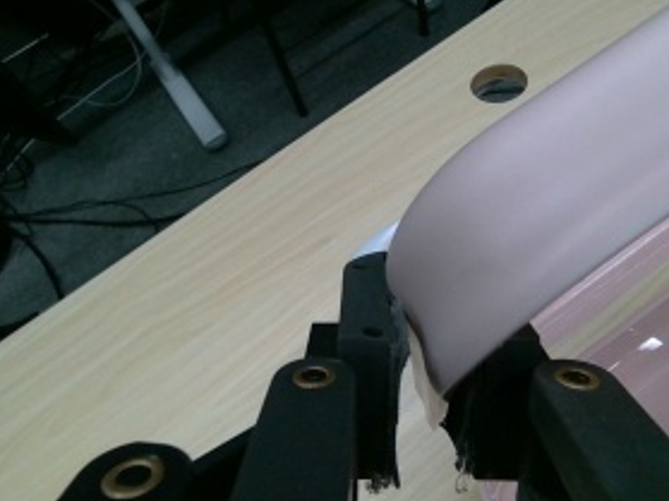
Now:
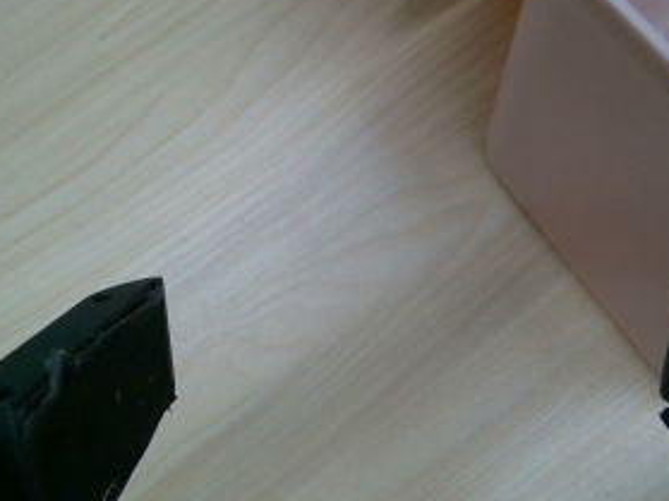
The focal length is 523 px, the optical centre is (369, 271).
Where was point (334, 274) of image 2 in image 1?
out of view
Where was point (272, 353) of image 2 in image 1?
out of view
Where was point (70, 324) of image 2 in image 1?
on the gripper
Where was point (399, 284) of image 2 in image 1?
out of view
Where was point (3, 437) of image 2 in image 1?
on the gripper
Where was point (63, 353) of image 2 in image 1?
on the gripper
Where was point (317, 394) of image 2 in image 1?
out of view
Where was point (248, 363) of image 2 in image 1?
out of view
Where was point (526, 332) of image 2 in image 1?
out of view
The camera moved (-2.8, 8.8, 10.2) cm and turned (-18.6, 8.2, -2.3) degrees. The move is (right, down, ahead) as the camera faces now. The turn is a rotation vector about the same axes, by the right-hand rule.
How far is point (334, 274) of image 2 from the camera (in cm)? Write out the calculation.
Match in image 1: out of view, so can't triangulate
Depth by eye: about 22.8 cm
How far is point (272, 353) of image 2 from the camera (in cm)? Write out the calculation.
Match in image 1: out of view, so can't triangulate
Depth by eye: about 22.4 cm
